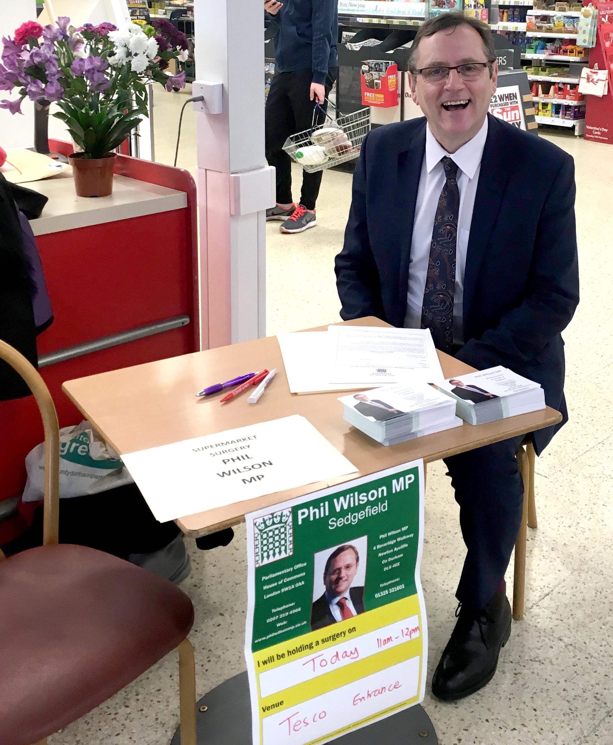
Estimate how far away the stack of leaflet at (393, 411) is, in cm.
135.4
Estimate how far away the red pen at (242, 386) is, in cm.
151.1
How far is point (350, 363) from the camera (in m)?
1.633
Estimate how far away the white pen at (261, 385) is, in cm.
148.0
